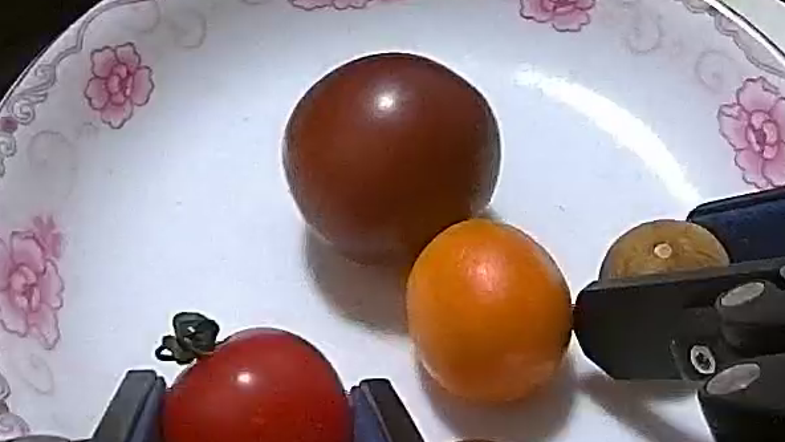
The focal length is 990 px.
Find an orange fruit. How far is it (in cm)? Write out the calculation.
Position in the image: (487, 307)
Opposite edges: (487, 218), (487, 408)
Span in the image = 408 - 218 = 190 px
Actual span ~ 3.4 cm
Depth = focal length * actual span / span in the image = 990 * 3.4 / 190 = 17.7 cm
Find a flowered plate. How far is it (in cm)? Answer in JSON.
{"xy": [40, 165], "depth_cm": 20.6}
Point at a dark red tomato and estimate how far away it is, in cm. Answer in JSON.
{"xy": [391, 154], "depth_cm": 18.2}
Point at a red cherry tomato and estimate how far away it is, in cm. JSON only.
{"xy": [259, 420], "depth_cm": 14.1}
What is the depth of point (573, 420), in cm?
17.6
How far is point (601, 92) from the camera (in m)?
0.228
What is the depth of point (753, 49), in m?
0.204
